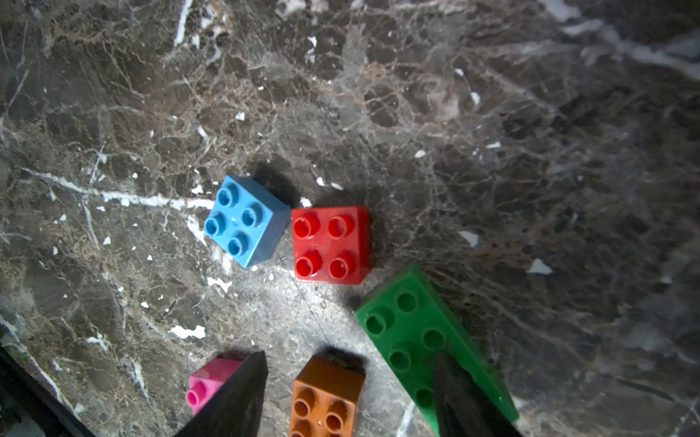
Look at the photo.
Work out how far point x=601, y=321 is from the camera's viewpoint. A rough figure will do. I'd say 10 centimeters.
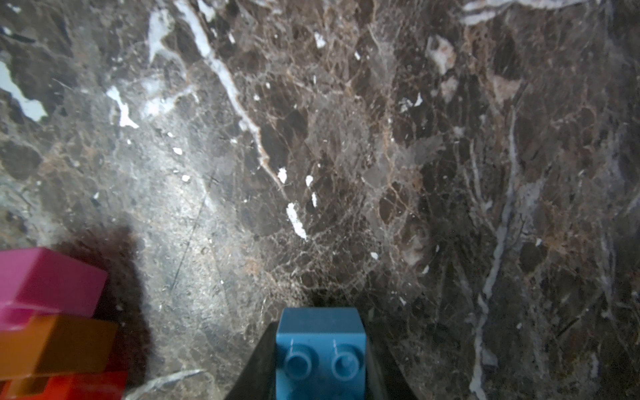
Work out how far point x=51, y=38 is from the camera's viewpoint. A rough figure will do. I'd say 10 centimeters.
